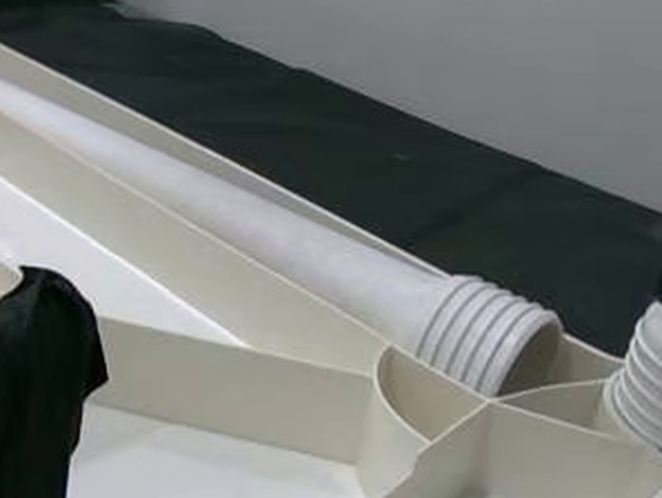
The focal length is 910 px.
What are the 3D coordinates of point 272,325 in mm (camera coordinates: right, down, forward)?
(-21, 26, 312)

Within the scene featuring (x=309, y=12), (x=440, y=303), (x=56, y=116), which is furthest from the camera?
(x=309, y=12)

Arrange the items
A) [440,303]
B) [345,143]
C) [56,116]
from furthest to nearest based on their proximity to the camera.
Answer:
[345,143], [56,116], [440,303]

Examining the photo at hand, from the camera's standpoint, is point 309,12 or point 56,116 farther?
point 309,12

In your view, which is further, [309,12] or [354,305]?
[309,12]

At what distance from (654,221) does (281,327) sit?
10.60 inches

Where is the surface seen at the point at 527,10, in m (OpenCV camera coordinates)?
(0.118, -0.144, 0.541)

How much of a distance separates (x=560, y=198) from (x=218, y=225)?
0.235m

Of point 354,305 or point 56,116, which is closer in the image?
point 354,305

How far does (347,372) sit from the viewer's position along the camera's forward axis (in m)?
0.269

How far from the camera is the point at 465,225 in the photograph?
445mm

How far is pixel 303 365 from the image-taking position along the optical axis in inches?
10.68

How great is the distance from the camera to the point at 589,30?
0.522m

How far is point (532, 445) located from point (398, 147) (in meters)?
0.290

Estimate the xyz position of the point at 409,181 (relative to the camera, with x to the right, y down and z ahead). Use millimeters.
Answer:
(42, -36, 483)

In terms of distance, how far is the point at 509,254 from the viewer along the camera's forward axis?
1.390ft

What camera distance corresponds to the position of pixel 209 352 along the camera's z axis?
27.7cm

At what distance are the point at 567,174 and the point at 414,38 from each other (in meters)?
0.135

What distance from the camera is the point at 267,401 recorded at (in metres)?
0.275

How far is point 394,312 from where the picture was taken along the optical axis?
294 mm

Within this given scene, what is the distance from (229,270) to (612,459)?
0.147m

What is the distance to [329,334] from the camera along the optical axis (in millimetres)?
301

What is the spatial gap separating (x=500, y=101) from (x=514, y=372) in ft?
1.069
